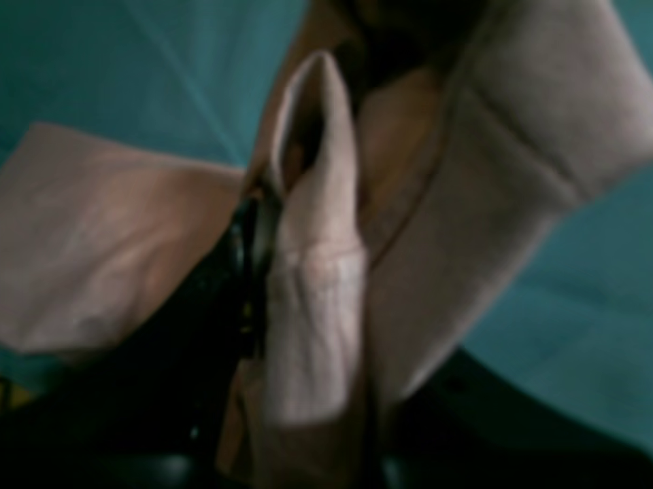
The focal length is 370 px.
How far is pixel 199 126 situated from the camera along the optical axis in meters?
0.236

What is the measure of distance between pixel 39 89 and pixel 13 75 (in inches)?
1.50

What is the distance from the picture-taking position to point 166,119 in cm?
24.3

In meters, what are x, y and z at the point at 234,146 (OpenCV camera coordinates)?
(-0.058, -0.062, 0.229)

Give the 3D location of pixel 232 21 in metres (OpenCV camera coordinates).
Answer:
(-0.062, -0.147, 0.239)

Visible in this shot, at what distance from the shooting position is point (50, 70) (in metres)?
0.277

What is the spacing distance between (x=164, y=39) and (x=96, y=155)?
95 millimetres

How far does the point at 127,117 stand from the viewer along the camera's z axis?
253 mm

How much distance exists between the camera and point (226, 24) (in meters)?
0.240

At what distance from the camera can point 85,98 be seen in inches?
10.44

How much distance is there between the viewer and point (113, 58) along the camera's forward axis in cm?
26.3

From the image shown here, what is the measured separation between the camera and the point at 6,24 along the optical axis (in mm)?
298

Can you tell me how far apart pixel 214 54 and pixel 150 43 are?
57mm

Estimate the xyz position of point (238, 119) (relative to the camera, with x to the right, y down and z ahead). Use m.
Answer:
(-0.056, -0.079, 0.230)

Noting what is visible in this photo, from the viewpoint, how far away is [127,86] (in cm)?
25.6

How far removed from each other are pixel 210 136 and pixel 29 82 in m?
0.187

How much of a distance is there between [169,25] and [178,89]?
5.1 cm
